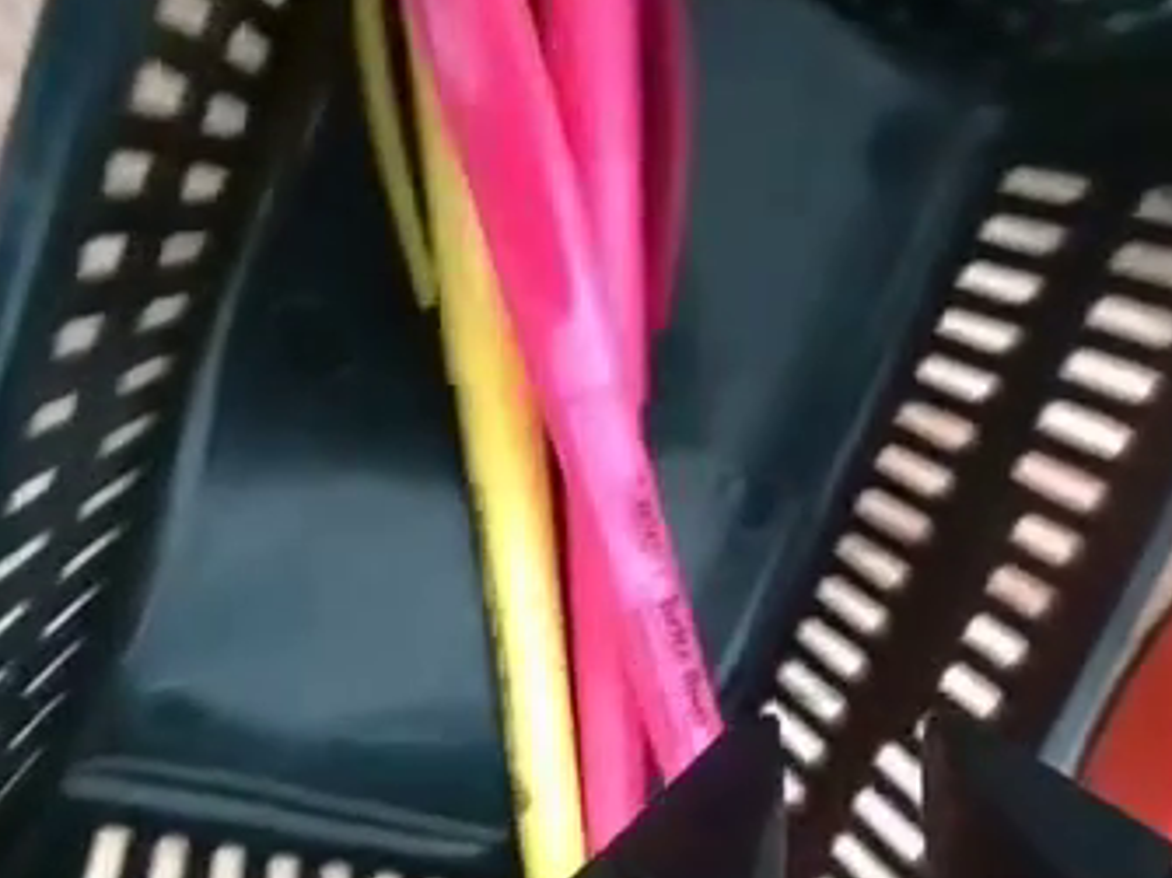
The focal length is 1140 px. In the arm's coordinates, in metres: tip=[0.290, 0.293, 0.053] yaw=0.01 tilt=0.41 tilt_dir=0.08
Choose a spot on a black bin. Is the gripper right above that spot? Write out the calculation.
Black bin: at (169, 788)
Going straight down, the gripper lands at: (720, 643)
Error right in the picture ≈ -0.066 m
Error up in the picture ≈ -0.019 m
Picture right, in the arm's axes = (cos(yaw), sin(yaw)) = (cos(0.01), sin(0.01)) = (1.000, 0.010)
Picture up, in the arm's axes = (-sin(yaw), cos(yaw)) = (-0.010, 1.000)
Move = error right × picture right + error up × picture up = -0.066 × (1.000, 0.010) + (-0.019) × (-0.010, 1.000) = (-0.066, -0.020) m
Goal = tip + move = (0.290, 0.293) + (-0.066, -0.020) = (0.224, 0.273) m
Length of the move = √((-0.066)² + (-0.020)²) = 0.069 m
Lined up (within 0.02 m)? 0.069 ≥ 0.02, so no
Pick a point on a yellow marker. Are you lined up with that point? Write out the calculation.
Yellow marker: at (505, 442)
Going straight down, the gripper lands at: (720, 643)
Error right in the picture ≈ -0.022 m
Error up in the picture ≈ 0.024 m
Picture right, in the arm's axes = (cos(yaw), sin(yaw)) = (cos(0.01), sin(0.01)) = (1.000, 0.010)
Picture up, in the arm's axes = (-sin(yaw), cos(yaw)) = (-0.010, 1.000)
Move = error right × picture right + error up × picture up = -0.022 × (1.000, 0.010) + 0.024 × (-0.010, 1.000) = (-0.022, 0.024) m
Goal = tip + move = (0.290, 0.293) + (-0.022, 0.024) = (0.268, 0.317) m
Length of the move = √((-0.022)² + 0.024²) = 0.033 m
Lined up (within 0.02 m)? 0.033 ≥ 0.02, so no
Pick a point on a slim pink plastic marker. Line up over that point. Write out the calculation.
Slim pink plastic marker: at (463, 1)
Going straight down, the gripper lands at: (720, 643)
Error right in the picture ≈ -0.025 m
Error up in the picture ≈ 0.071 m
Picture right, in the arm's axes = (cos(yaw), sin(yaw)) = (cos(0.01), sin(0.01)) = (1.000, 0.010)
Picture up, in the arm's axes = (-sin(yaw), cos(yaw)) = (-0.010, 1.000)
Move = error right × picture right + error up × picture up = -0.025 × (1.000, 0.010) + 0.071 × (-0.010, 1.000) = (-0.026, 0.071) m
Goal = tip + move = (0.290, 0.293) + (-0.026, 0.071) = (0.264, 0.364) m
Length of the move = √((-0.026)² + 0.071²) = 0.076 m
Lined up already (within 0.02 m)? 0.076 ≥ 0.02, so no
